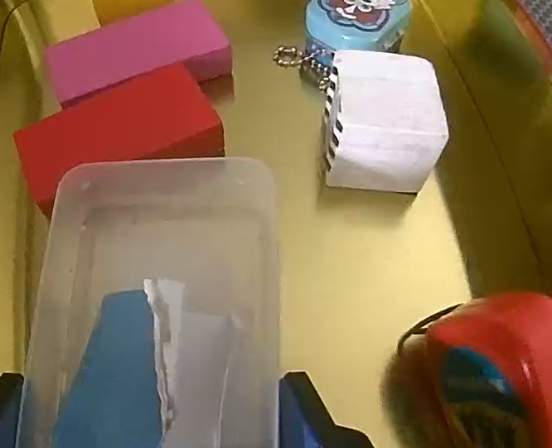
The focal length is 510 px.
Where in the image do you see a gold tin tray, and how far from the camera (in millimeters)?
(398, 272), 150 millimeters

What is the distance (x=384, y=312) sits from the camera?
0.145 m

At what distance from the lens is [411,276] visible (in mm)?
150

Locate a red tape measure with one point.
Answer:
(518, 387)

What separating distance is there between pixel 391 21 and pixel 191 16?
0.072 meters

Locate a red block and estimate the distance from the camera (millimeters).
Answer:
[122, 131], 148 millimeters

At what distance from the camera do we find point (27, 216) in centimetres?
15.3

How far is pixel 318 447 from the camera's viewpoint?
0.086 m

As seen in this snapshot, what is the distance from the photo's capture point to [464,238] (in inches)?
6.11

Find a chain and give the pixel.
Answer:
[287,56]

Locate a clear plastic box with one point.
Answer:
(158, 264)

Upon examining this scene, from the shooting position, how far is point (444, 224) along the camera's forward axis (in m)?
0.157

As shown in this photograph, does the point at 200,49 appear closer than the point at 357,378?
No

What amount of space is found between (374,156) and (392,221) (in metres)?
0.022

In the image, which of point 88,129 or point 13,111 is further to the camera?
point 13,111

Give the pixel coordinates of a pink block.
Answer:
[138, 47]

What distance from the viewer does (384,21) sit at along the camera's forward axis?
0.164 meters

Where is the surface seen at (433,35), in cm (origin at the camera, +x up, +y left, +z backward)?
(7.7, -6.8, -19.4)

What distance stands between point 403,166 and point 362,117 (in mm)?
22

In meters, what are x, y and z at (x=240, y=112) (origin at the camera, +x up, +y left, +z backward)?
(0.039, 0.011, -0.174)

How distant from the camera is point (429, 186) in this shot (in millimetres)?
163
